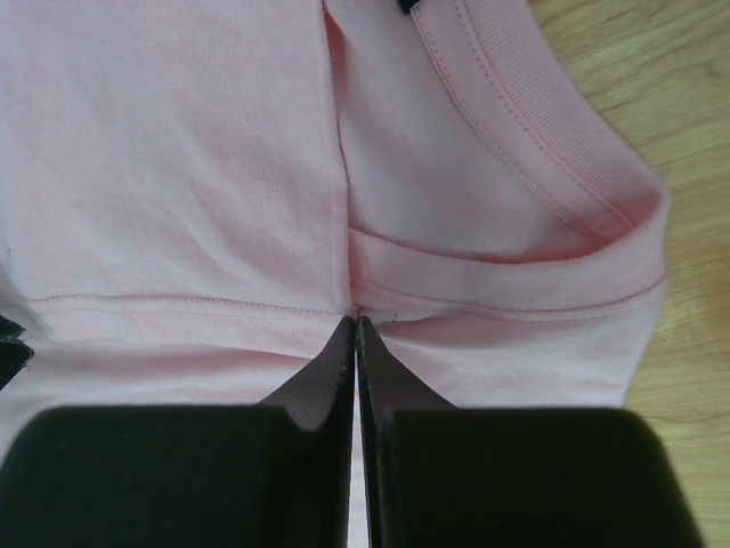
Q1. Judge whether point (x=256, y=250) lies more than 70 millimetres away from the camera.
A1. Yes.

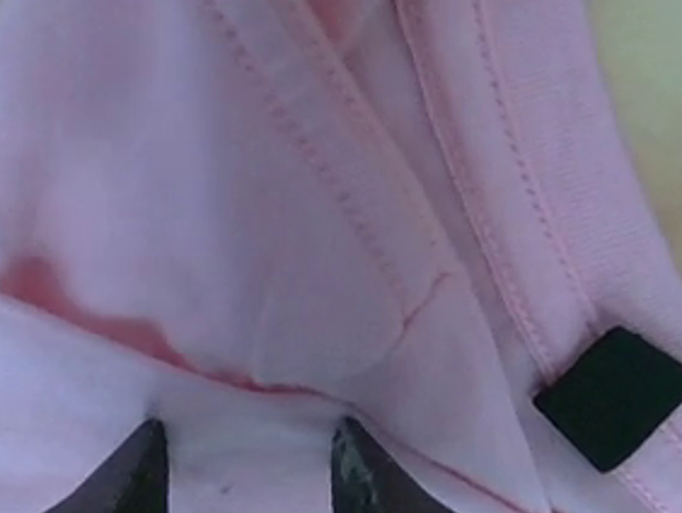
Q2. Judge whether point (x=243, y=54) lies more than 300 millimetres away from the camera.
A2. No.

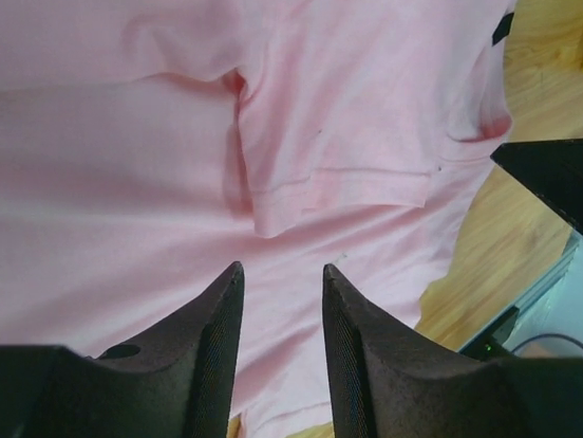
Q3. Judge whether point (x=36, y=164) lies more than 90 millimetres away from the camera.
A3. Yes.

